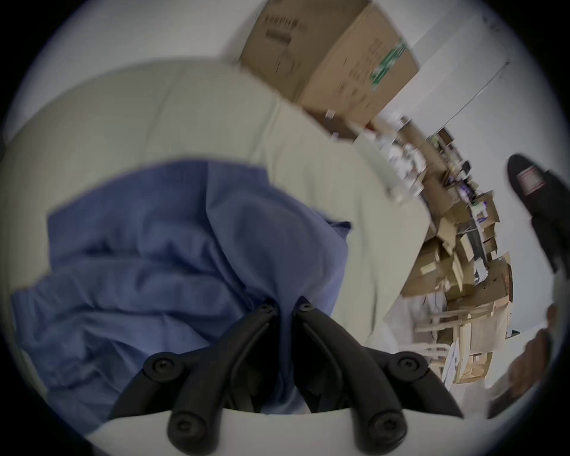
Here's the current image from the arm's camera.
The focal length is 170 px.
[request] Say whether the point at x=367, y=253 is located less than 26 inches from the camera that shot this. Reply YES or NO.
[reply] YES
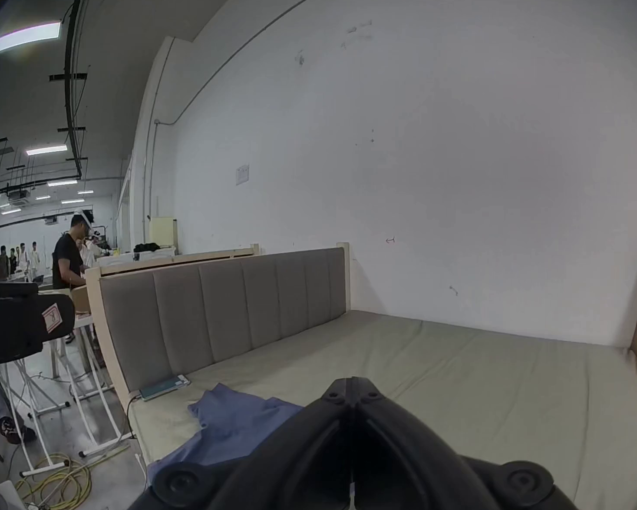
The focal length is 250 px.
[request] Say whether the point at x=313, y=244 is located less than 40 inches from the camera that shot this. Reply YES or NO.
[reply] NO
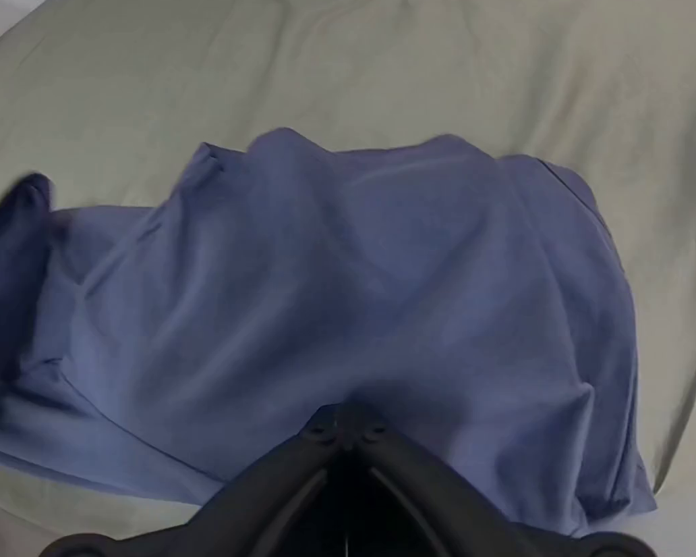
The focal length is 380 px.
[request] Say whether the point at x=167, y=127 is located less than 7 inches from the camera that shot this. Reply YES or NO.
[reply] NO
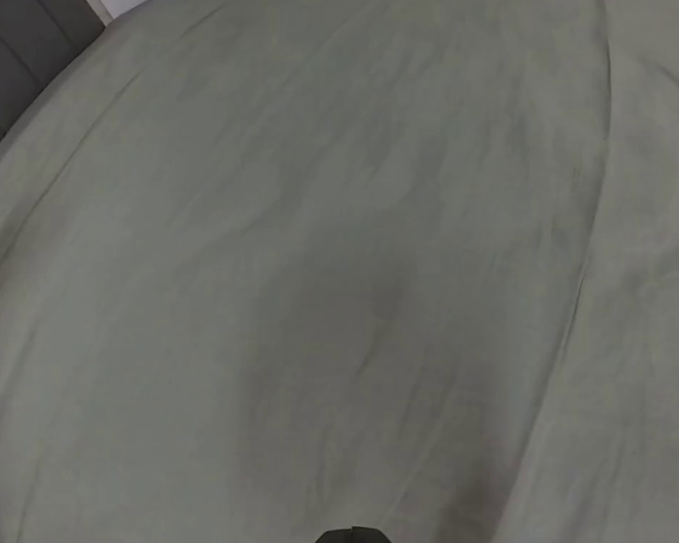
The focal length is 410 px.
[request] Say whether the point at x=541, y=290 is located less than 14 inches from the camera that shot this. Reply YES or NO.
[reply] YES
